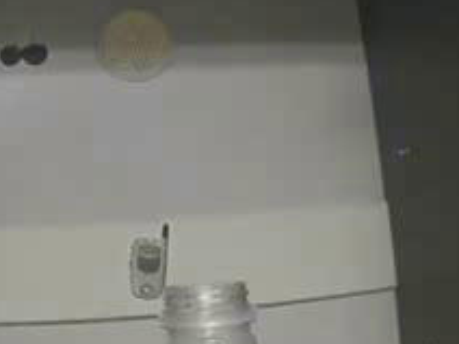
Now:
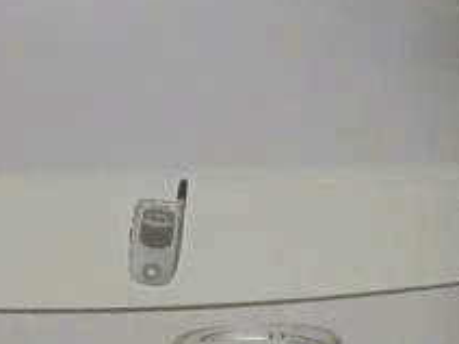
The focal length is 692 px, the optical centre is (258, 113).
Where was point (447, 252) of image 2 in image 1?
[364, 267]
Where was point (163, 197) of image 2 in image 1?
[151, 237]
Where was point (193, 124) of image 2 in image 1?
[171, 183]
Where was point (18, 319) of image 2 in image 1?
[53, 328]
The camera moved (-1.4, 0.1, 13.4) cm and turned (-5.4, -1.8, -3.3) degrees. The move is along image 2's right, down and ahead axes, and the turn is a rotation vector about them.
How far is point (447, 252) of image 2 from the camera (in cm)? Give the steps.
Match in image 1: (364, 267)
Lens distortion: too large to triangulate
Estimated depth ≈ 34.0 cm
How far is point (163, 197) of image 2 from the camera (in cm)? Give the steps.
Match in image 1: (151, 237)
Lens distortion: too large to triangulate
Estimated depth ≈ 31.9 cm
